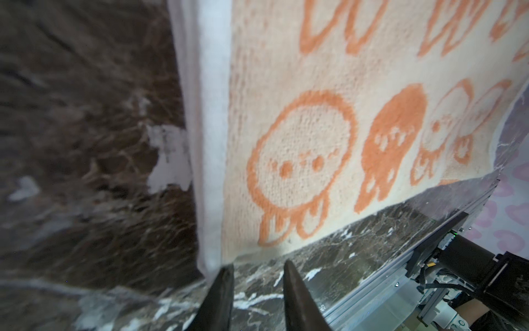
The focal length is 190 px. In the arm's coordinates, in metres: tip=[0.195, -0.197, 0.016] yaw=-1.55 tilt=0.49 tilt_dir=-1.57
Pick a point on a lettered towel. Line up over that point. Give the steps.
Lettered towel: at (350, 102)
Going straight down, the gripper lands at: (246, 255)
Error right in the picture ≈ 0.036 m
Error up in the picture ≈ 0.076 m
Picture right, in the arm's axes = (cos(yaw), sin(yaw)) = (cos(-1.55), sin(-1.55)) = (0.021, -1.000)
Picture up, in the arm's axes = (-sin(yaw), cos(yaw)) = (1.000, 0.021)
Move = error right * picture right + error up * picture up = 0.036 * (0.021, -1.000) + 0.076 * (1.000, 0.021) = (0.077, -0.034) m
New position = tip + move = (0.195, -0.197) + (0.077, -0.034) = (0.272, -0.231) m
Distance to move = sqrt(0.077^2 + (-0.034)^2) = 0.084 m
Already lined up (within 0.02 m)? 0.084 >= 0.02, so no
